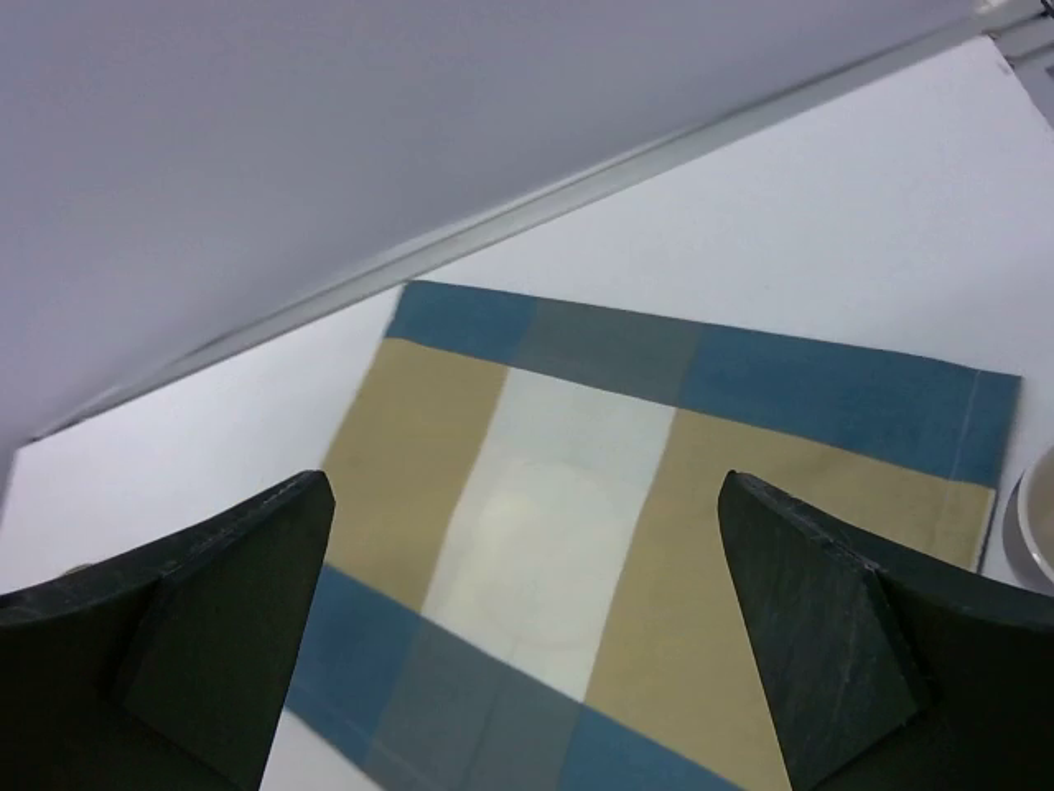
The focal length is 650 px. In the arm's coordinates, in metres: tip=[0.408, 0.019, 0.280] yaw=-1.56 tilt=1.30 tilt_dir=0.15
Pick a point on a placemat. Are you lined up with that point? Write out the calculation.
Placemat: at (626, 478)
Going straight down, the gripper lands at: (739, 601)
Gap right in the image ≈ -0.063 m
Gap up in the image ≈ 0.083 m
Image right, in the arm's axes = (cos(yaw), sin(yaw)) = (cos(-1.56), sin(-1.56)) = (0.011, -1.000)
Image up, in the arm's axes = (-sin(yaw), cos(yaw)) = (1.000, 0.011)
Move = gap right · image right + gap up · image up = -0.063 · (0.011, -1.000) + 0.083 · (1.000, 0.011) = (0.082, 0.064) m
Target = tip + move = (0.408, 0.019) + (0.082, 0.064) = (0.490, 0.083) m
Length of the move = √(0.082² + 0.064²) = 0.104 m
Lined up (within 0.02 m)? 0.104 ≥ 0.02, so no
